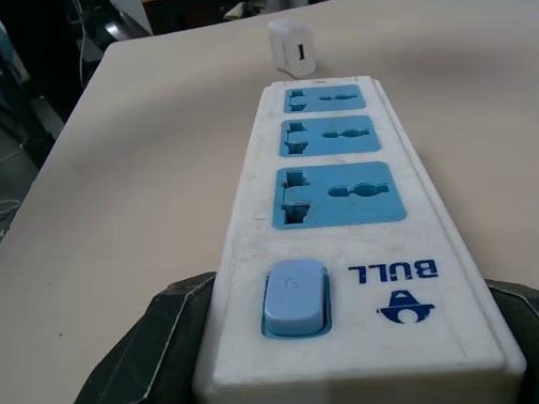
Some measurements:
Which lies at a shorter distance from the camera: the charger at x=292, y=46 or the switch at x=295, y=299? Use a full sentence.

Weighing the charger at x=292, y=46 against the switch at x=295, y=299 for camera distance, the nearer is the switch.

